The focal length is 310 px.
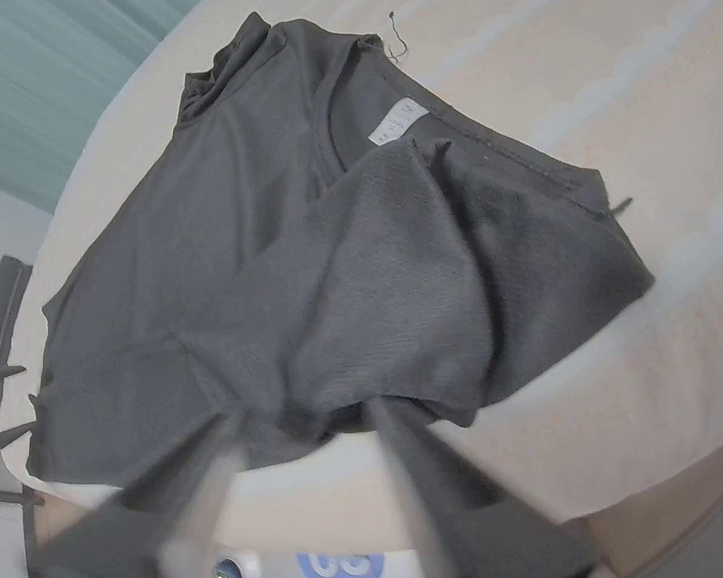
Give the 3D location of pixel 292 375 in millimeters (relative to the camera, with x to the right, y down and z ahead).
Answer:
(-29, 38, 136)

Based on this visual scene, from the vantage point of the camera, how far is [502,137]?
0.425 feet

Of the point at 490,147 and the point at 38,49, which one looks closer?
the point at 490,147

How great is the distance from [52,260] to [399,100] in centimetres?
87.2

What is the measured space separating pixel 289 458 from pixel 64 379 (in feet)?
1.10

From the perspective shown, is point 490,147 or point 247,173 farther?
point 247,173

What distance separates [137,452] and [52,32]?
192.8cm

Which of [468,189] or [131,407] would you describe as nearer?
[468,189]

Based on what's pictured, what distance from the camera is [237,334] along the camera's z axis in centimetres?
15.5

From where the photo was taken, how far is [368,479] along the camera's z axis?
0.402 feet

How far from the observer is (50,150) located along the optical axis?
124.6cm

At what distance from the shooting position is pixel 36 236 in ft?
4.99

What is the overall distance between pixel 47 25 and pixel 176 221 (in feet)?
5.86

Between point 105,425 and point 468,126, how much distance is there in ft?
1.10

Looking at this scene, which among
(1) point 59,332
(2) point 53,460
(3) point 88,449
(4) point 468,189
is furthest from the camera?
(1) point 59,332

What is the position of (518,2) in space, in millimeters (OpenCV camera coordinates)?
(108, -170, 142)

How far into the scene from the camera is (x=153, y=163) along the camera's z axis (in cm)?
33.5

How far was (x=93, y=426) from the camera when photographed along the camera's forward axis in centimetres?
21.1

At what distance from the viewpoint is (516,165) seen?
124 millimetres

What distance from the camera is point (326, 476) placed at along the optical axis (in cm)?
12.8

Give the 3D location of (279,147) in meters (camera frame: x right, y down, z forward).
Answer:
(-0.055, -0.098, 0.200)

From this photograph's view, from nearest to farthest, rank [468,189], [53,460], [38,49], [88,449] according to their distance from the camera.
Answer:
[468,189], [88,449], [53,460], [38,49]

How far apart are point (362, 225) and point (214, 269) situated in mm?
117
